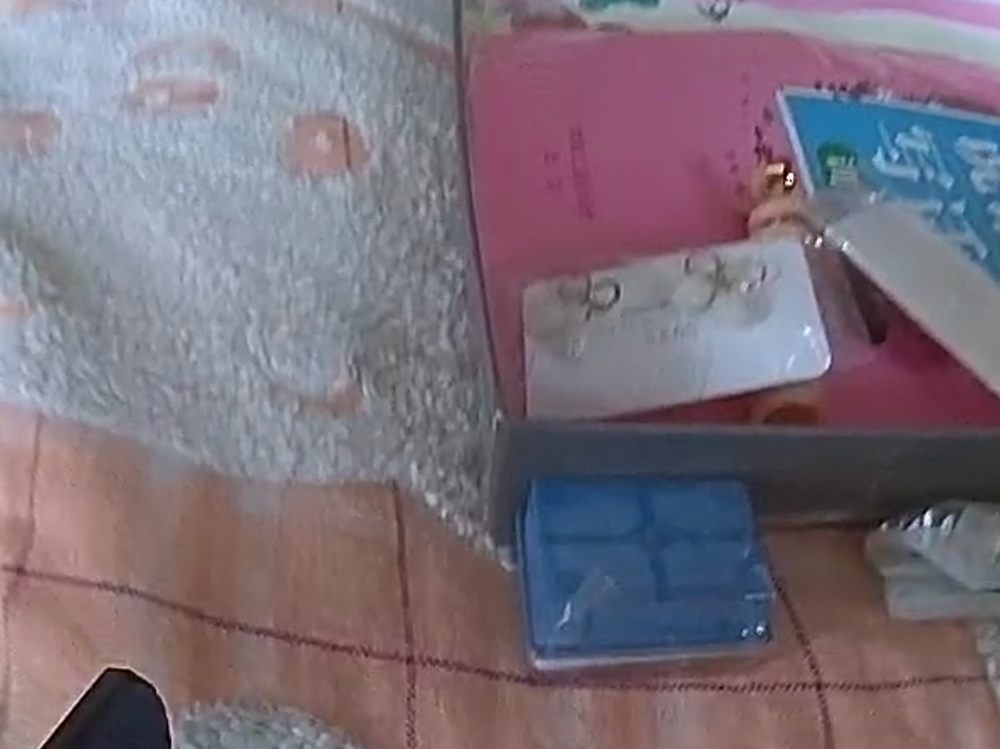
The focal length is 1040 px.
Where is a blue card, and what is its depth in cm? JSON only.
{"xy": [634, 570], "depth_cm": 17.6}
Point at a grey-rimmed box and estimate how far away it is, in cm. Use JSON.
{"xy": [802, 471], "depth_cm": 19.4}
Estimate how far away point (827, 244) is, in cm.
23.6
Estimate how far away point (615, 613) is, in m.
0.172
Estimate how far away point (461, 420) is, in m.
0.222
